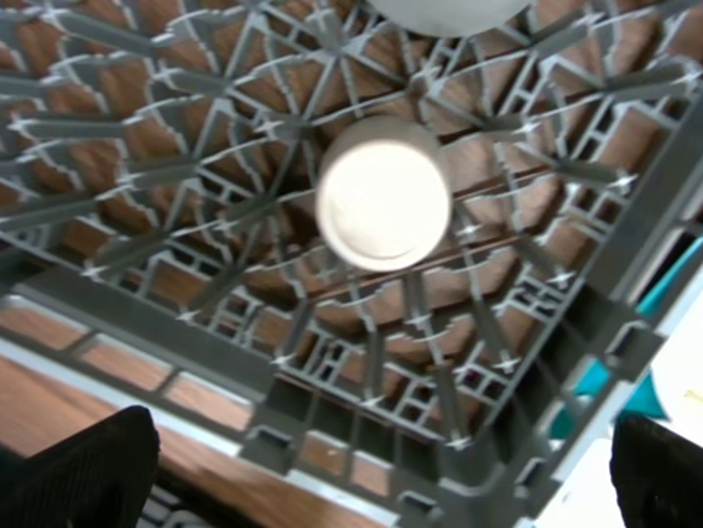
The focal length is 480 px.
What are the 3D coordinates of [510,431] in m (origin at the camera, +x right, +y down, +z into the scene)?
(0.108, 0.113, 0.313)

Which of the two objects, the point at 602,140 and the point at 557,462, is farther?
the point at 602,140

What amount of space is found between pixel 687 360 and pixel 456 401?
0.582 ft

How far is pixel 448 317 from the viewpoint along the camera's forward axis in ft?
1.041

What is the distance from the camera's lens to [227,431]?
267mm

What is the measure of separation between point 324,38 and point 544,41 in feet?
0.381

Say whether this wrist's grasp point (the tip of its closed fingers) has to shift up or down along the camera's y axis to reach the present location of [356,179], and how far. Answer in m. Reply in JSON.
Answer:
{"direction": "up", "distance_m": 0.069}

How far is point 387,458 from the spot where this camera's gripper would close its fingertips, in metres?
0.233

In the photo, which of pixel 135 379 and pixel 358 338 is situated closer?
pixel 135 379

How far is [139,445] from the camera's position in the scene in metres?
0.092

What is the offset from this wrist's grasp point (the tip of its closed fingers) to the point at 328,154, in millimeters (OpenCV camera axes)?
(-16, -83, 122)

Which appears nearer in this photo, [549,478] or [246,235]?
[549,478]

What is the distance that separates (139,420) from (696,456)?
0.316ft

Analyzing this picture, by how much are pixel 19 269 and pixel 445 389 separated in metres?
0.282

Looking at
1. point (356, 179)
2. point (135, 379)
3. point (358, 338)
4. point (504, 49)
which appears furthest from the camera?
point (358, 338)

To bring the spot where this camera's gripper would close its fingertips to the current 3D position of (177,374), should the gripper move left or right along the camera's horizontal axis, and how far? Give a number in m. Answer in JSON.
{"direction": "left", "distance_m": 0.108}

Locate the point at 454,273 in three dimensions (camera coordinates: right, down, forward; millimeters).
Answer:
(70, 6, 315)

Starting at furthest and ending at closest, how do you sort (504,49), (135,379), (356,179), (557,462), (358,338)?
(358,338) > (135,379) > (504,49) > (557,462) > (356,179)

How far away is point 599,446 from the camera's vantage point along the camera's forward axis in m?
0.321

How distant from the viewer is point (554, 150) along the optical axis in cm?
28.9

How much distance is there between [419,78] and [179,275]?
0.677 feet

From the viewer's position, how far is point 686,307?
0.712 ft

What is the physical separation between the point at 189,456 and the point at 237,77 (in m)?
0.295

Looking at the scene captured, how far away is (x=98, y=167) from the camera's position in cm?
32.7

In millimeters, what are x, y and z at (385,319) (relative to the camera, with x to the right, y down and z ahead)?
(25, 39, 335)

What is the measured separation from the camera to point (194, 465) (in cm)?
39.7

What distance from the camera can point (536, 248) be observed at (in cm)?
26.8
